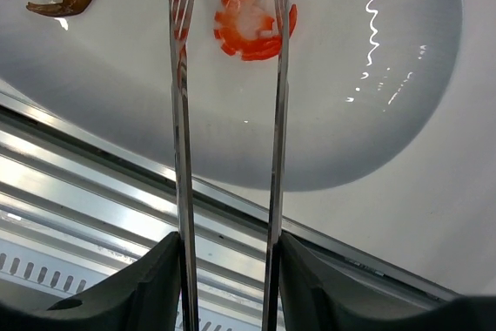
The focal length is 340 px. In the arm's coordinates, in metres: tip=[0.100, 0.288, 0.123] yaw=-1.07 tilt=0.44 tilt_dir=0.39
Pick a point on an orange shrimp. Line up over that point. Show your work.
Orange shrimp: pixel (242, 24)
Spot straight below the gripper: (223, 174)
Offset right in the picture ≈ 0.014 m
Offset up in the picture ≈ 0.087 m
Picture right, in the arm's axes = (cos(yaw), sin(yaw)) = (cos(-1.07), sin(-1.07)) = (0.480, -0.877)
Picture up, in the arm's axes = (-sin(yaw), cos(yaw)) = (0.877, 0.480)
Move = offset right · picture right + offset up · picture up = 0.014 · (0.480, -0.877) + 0.087 · (0.877, 0.480) = (0.083, 0.029) m
Goal = tip + move = (0.100, 0.288) + (0.083, 0.029) = (0.183, 0.317) m
Distance to move = √(0.083² + 0.029²) = 0.088 m
Lined up to begin with (within 0.02 m)? 0.088 ≥ 0.02, so no
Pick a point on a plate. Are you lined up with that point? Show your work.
Plate: pixel (373, 46)
Spot straight below the gripper: (223, 174)
Offset right in the picture ≈ 0.099 m
Offset up in the picture ≈ 0.076 m
Picture right, in the arm's axes = (cos(yaw), sin(yaw)) = (cos(-1.07), sin(-1.07)) = (0.480, -0.877)
Picture up, in the arm's axes = (-sin(yaw), cos(yaw)) = (0.877, 0.480)
Move = offset right · picture right + offset up · picture up = 0.099 · (0.480, -0.877) + 0.076 · (0.877, 0.480) = (0.114, -0.050) m
Goal = tip + move = (0.100, 0.288) + (0.114, -0.050) = (0.214, 0.238) m
Distance to move = √(0.114² + (-0.050)²) = 0.124 m
Lined up (within 0.02 m)? 0.124 ≥ 0.02, so no
